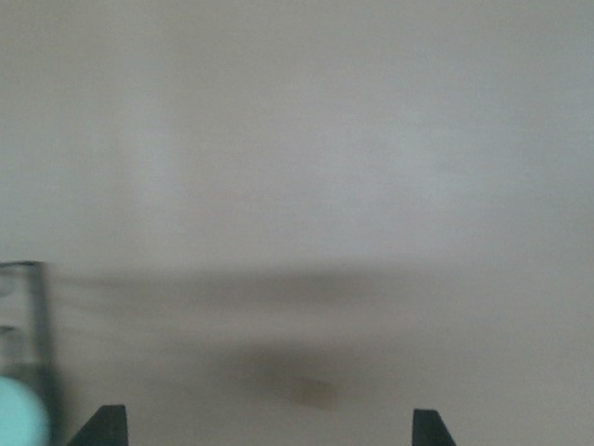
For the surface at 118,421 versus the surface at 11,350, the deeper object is the surface at 11,350.
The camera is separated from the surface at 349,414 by 388 millimetres.
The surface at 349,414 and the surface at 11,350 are 293 millimetres apart.
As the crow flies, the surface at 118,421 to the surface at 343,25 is 333 millimetres.
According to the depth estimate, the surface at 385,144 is 381 millimetres from the camera.
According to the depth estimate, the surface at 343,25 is 383 millimetres from the camera.
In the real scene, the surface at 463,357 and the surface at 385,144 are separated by 180 millimetres, point to point.
